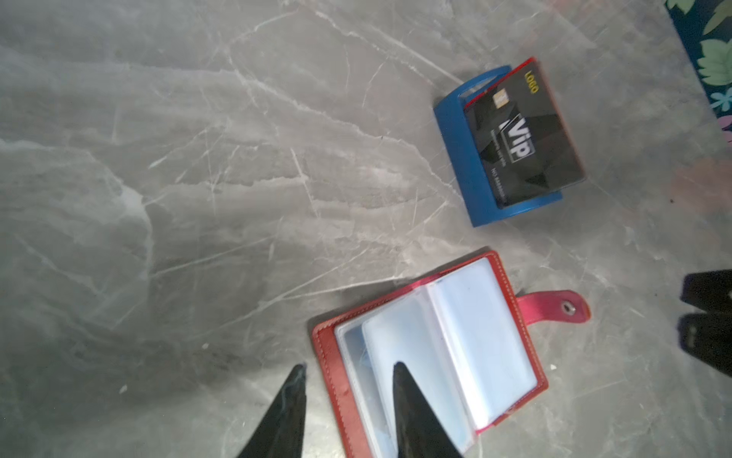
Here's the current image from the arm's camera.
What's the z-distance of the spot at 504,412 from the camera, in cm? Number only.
18.3
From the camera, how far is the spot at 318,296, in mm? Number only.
165
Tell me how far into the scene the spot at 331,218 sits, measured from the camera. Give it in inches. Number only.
7.1
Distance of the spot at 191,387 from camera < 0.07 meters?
No.
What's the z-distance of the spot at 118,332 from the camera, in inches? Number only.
5.3
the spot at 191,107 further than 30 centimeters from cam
No.
